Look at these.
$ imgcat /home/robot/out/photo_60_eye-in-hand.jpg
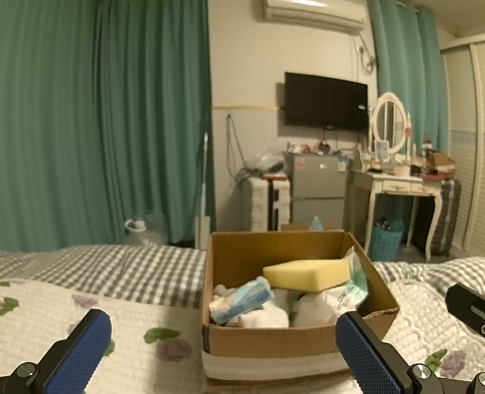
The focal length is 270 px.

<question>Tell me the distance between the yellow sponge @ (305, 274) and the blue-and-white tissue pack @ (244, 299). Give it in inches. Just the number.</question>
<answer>3.0</answer>
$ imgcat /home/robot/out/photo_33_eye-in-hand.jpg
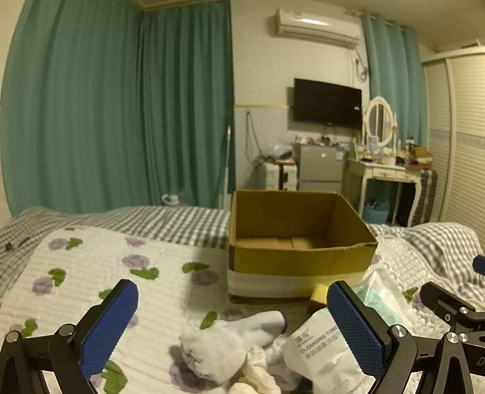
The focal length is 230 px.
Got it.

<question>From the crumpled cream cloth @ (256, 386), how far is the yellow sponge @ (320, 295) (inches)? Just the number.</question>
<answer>5.6</answer>
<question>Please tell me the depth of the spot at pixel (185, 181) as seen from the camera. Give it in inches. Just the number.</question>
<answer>87.8</answer>
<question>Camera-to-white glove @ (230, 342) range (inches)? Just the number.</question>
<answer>8.2</answer>
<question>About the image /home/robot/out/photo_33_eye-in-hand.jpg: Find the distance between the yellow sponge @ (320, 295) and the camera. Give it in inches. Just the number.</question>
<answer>10.4</answer>
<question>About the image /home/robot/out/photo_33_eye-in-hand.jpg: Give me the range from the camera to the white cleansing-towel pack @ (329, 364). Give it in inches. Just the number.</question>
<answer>6.5</answer>
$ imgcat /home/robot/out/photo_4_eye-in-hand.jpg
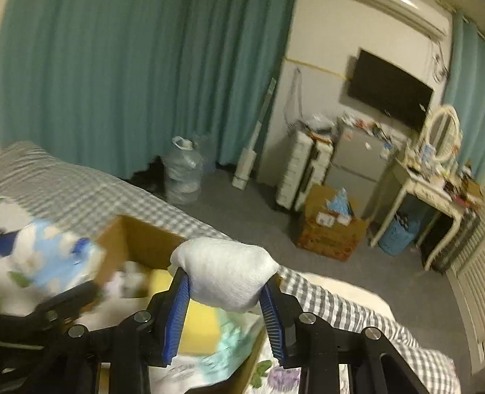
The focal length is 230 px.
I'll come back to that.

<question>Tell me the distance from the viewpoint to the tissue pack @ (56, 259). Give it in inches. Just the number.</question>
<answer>4.4</answer>
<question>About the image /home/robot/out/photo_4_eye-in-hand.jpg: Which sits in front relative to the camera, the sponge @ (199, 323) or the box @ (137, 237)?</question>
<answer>sponge</answer>
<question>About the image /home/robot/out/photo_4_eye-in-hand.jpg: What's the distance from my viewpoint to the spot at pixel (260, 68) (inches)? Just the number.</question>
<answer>66.4</answer>
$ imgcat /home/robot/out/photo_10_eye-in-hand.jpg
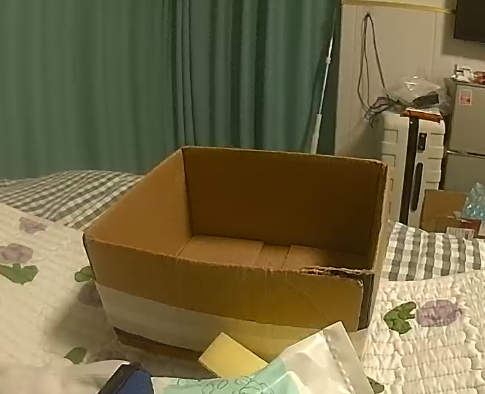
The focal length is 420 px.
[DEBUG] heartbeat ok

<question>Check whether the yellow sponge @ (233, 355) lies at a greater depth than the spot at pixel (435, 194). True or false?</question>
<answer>False</answer>
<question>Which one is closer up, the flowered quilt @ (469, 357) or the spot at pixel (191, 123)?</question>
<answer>flowered quilt @ (469, 357)</answer>
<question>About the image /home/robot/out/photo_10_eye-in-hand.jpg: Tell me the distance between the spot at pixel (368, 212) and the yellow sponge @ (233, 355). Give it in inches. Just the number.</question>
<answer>8.9</answer>
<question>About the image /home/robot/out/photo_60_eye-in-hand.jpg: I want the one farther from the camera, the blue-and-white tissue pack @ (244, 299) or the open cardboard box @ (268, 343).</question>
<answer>blue-and-white tissue pack</answer>
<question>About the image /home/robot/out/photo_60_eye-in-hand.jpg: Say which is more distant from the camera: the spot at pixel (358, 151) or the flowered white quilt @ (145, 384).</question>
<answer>spot at pixel (358, 151)</answer>
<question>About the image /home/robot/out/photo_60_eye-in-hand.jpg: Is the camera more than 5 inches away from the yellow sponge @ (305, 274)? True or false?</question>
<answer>True</answer>
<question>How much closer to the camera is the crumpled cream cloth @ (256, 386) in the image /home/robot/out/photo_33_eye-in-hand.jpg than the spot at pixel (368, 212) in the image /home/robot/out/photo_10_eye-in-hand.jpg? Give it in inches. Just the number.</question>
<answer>9.8</answer>
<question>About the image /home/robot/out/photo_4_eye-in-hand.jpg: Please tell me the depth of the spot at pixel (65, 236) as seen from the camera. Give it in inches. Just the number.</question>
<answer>4.8</answer>
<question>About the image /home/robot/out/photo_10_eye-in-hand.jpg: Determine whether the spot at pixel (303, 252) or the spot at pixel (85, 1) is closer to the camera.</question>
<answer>spot at pixel (303, 252)</answer>
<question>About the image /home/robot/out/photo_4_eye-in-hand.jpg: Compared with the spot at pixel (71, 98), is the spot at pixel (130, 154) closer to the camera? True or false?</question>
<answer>False</answer>
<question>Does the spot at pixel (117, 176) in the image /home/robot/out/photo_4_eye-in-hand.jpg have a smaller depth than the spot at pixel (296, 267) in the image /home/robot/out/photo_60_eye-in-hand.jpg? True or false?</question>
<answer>False</answer>
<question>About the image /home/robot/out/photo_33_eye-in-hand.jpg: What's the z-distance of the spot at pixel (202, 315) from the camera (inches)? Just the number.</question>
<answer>11.3</answer>
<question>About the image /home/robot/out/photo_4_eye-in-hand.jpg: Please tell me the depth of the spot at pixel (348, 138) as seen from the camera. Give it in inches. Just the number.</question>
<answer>53.8</answer>
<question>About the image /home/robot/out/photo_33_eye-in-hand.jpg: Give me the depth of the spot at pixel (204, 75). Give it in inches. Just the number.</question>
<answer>78.8</answer>
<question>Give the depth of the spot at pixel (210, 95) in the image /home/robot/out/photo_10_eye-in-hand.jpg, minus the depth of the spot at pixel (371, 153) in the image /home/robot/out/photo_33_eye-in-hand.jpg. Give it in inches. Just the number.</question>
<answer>16.1</answer>
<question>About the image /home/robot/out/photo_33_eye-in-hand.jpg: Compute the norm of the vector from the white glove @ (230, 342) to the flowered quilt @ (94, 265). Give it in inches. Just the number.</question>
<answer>9.4</answer>
